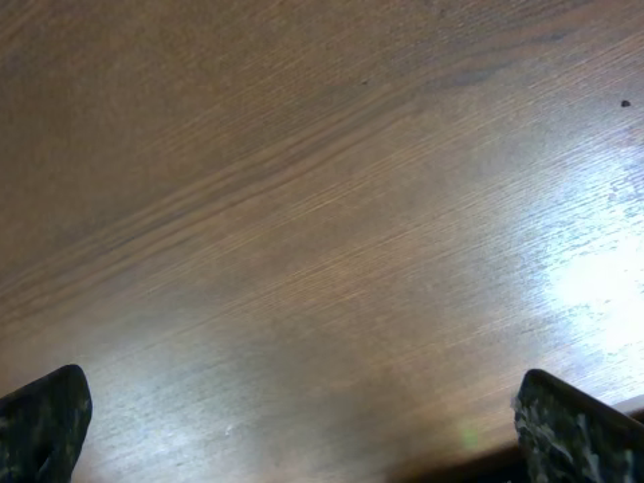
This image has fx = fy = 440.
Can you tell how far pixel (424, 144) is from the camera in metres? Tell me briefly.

0.303 metres, roughly.

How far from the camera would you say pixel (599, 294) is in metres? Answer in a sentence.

Its depth is about 0.340 metres.

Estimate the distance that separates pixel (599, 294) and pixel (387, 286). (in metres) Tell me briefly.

0.161 metres

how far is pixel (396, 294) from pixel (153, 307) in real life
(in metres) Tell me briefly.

~0.198 metres

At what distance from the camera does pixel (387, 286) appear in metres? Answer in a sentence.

It's 0.342 metres away.

